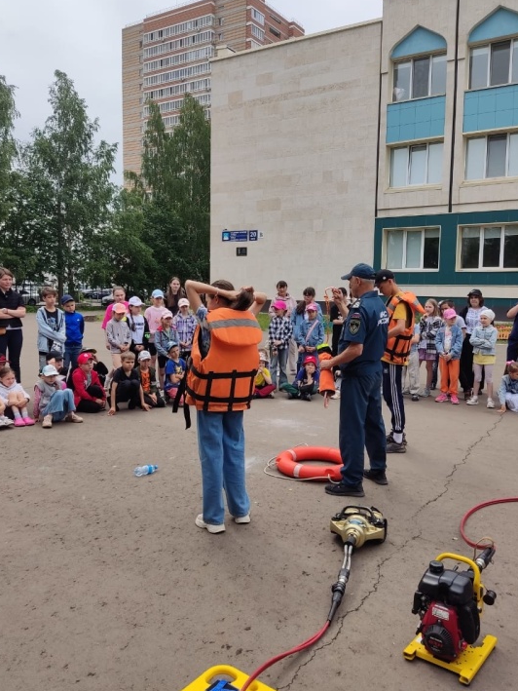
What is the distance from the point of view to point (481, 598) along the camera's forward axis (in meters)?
3.06

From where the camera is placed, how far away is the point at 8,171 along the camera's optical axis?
1222 inches

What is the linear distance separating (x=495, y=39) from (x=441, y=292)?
10178mm

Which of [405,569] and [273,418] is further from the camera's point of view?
[273,418]

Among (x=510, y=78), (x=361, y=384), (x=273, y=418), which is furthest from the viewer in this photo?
(x=510, y=78)

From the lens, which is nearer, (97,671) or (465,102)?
(97,671)

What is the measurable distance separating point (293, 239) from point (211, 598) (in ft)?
78.2

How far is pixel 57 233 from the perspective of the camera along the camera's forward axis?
35180 millimetres

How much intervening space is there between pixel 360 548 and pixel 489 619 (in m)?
1.06

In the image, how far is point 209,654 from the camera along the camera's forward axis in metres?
3.05

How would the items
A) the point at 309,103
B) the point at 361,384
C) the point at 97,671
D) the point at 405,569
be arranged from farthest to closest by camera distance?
the point at 309,103, the point at 361,384, the point at 405,569, the point at 97,671

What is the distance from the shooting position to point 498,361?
14.3 metres

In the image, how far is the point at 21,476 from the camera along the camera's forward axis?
19.2ft

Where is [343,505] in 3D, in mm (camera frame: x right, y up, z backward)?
(770, -1457, -5094)

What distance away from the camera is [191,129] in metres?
42.3

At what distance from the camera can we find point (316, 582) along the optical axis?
12.4 ft

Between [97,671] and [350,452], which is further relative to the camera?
[350,452]

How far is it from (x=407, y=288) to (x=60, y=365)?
18.8 metres

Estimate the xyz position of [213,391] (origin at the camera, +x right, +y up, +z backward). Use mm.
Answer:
(-351, -354, -4313)

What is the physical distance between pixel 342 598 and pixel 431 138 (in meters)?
23.1

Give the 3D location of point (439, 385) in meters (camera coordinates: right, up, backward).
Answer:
(3.65, -0.80, -11.18)

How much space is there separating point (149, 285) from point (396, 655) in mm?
39577

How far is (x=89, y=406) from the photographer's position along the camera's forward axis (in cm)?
861
